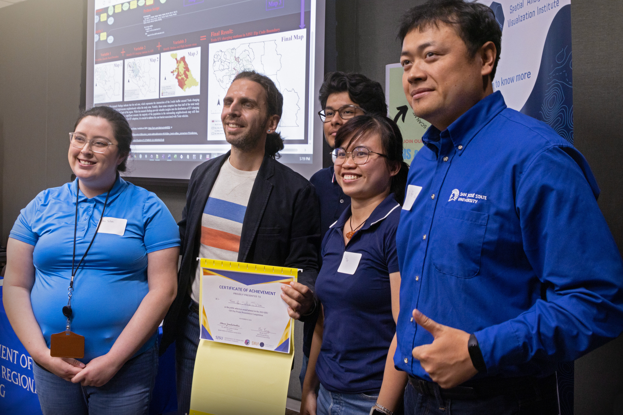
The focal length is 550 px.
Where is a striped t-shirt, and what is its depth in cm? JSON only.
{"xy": [224, 217], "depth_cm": 161.0}
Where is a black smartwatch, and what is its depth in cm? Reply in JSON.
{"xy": [476, 354], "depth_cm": 94.3}
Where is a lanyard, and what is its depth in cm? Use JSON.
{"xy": [75, 270], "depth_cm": 150.5}
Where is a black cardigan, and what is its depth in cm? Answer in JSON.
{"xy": [261, 232], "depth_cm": 157.5}
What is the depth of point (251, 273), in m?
1.392
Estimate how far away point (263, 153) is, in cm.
170.1
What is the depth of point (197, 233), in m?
1.636
